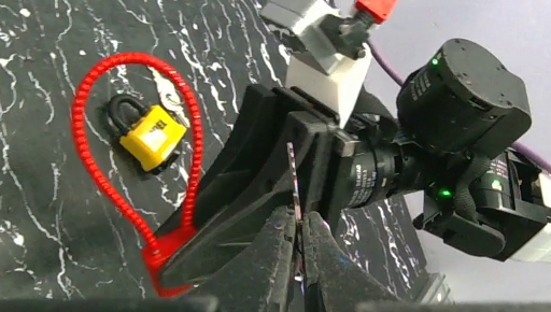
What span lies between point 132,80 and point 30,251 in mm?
176

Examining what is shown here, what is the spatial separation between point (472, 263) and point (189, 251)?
74.1cm

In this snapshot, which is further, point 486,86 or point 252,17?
point 252,17

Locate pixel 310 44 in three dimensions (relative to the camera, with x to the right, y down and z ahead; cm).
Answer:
(1.8, -5.7, 24.0)

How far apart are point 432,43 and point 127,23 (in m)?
0.561

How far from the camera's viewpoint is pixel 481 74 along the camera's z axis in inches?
10.44

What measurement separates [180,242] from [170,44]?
0.274 meters

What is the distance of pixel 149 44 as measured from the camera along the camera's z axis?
457 mm

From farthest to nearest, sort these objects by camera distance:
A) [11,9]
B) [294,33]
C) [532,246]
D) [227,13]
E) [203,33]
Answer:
1. [227,13]
2. [203,33]
3. [11,9]
4. [532,246]
5. [294,33]

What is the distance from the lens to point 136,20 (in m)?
0.453

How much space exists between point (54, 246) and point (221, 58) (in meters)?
0.289

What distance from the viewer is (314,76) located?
0.846 ft

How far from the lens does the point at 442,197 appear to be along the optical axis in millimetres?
320

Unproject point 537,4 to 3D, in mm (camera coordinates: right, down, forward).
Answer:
(418, -241, 715)

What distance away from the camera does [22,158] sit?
1.081 feet

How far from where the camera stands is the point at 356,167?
277 mm

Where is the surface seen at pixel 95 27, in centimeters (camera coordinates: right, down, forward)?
(-15.5, -11.1, 41.2)

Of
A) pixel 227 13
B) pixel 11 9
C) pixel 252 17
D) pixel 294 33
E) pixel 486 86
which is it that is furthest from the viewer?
pixel 252 17

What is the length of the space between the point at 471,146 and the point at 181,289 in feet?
0.645

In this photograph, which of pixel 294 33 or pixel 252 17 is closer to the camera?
pixel 294 33

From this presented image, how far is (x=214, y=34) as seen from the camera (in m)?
0.543

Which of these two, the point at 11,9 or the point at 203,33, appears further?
the point at 203,33

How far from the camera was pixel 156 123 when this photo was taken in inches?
15.68
